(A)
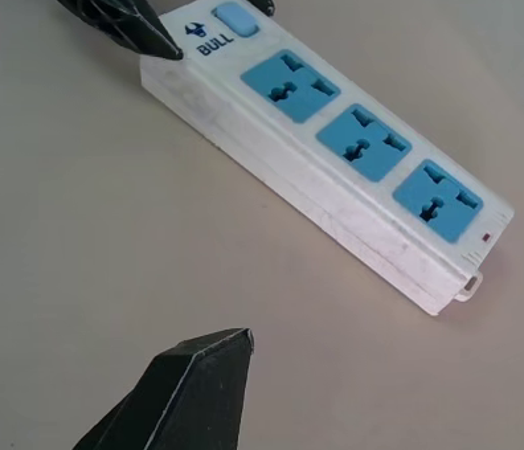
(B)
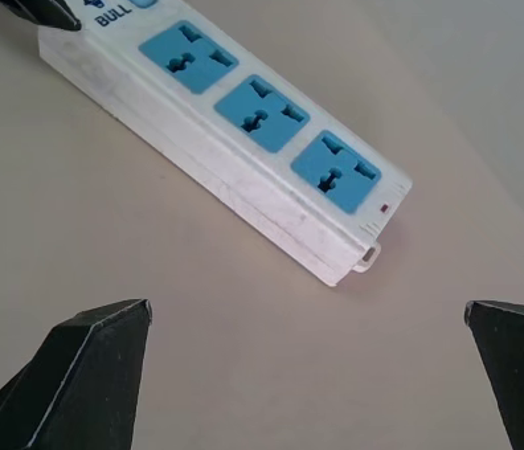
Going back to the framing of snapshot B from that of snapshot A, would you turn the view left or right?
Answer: right
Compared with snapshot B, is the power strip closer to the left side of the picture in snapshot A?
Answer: no
